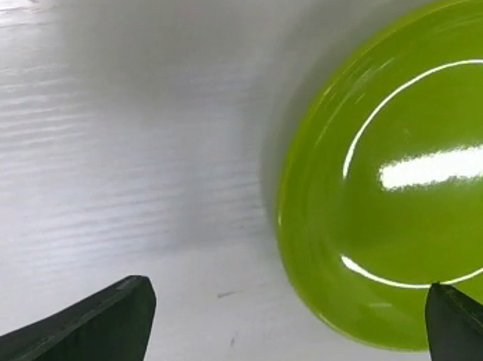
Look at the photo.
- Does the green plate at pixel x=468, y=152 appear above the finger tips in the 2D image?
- yes
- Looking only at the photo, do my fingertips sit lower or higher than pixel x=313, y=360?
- higher
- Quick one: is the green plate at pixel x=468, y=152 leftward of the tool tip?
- no
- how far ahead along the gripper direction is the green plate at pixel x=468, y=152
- about 7.7cm
